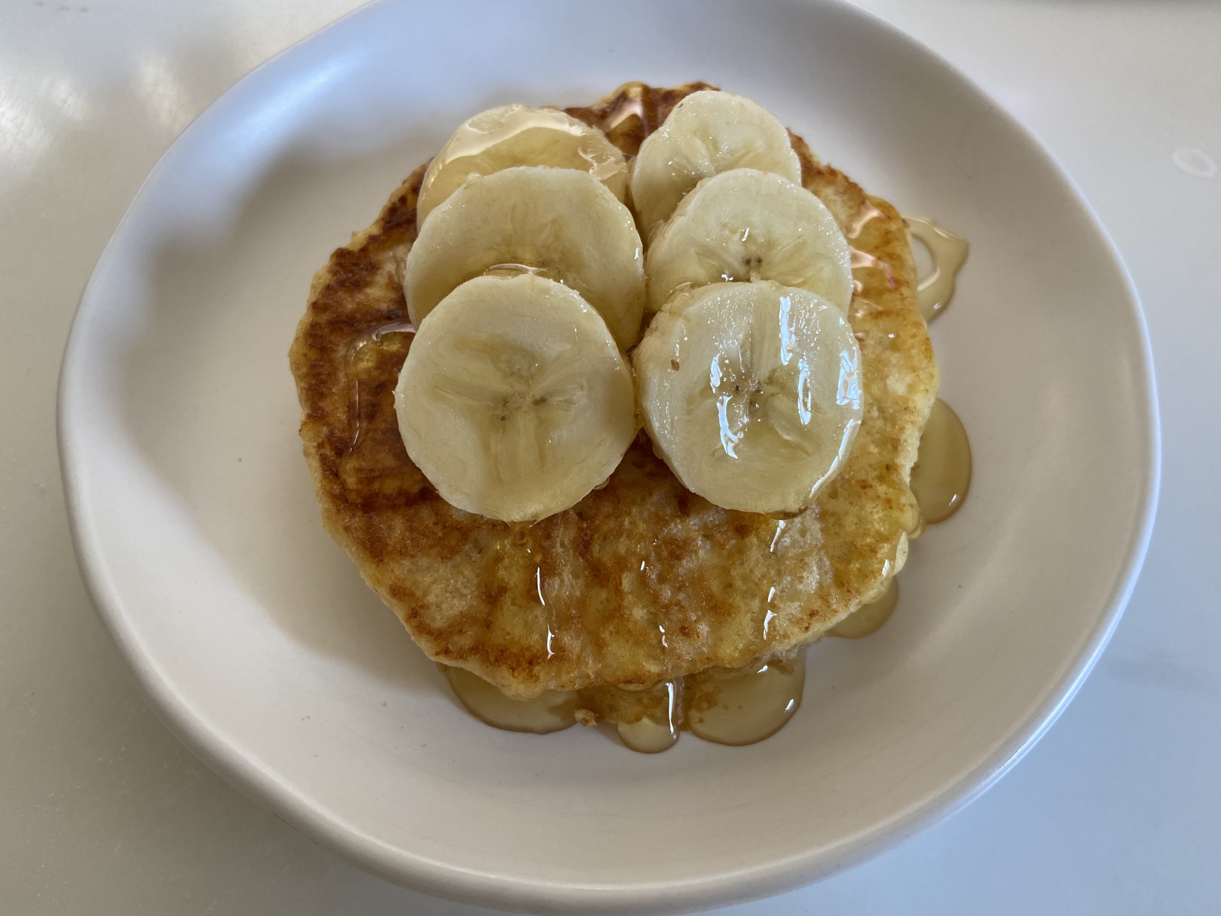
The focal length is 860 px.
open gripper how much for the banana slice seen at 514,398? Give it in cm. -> 3.4 centimetres
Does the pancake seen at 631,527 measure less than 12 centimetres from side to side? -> Yes
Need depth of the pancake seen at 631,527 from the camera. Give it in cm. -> 13.3 centimetres
